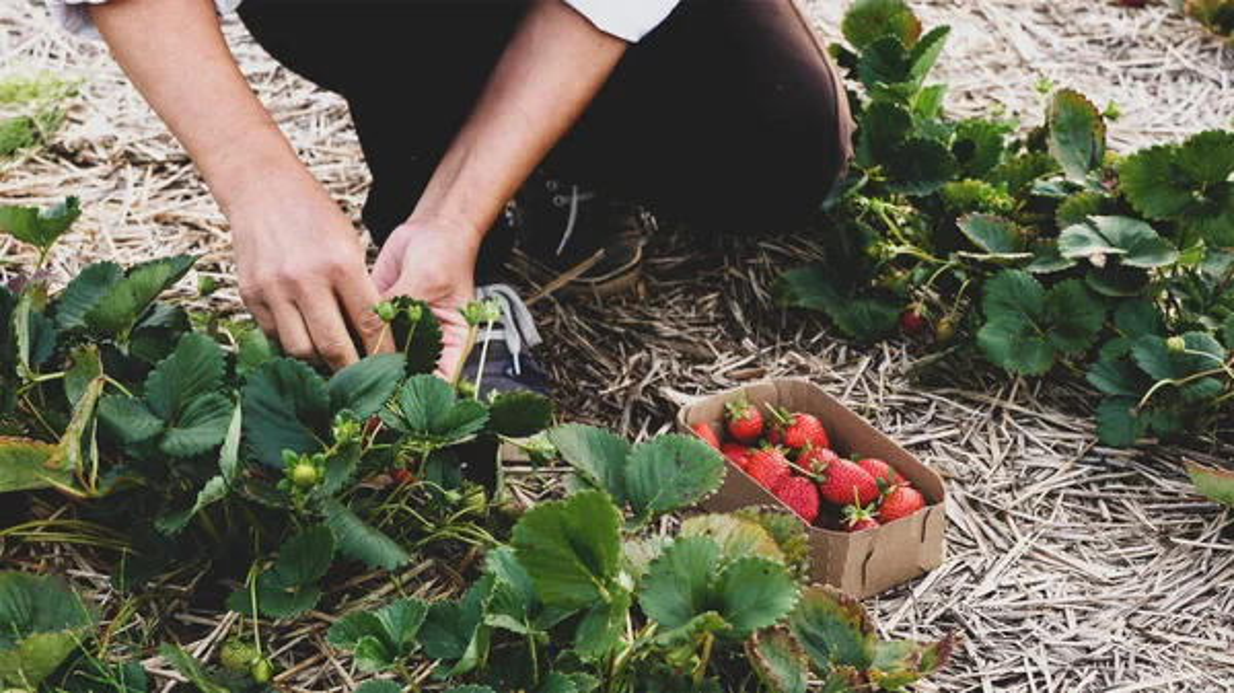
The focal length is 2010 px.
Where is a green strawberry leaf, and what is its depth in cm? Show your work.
Position in the image: (1117, 243)
Endpoints: (1060, 237), (1177, 251)
Size in pixels = sqrt((1177 - 1060)^2 + (251 - 237)^2) = 118 px
Actual size ≈ 9.0 cm
Distance from the camera = focal length * actual size / size in pixels = 2010 * 9.0 / 118 = 153.3 cm
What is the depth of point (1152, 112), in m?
2.038
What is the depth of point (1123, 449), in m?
1.515
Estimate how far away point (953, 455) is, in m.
1.510
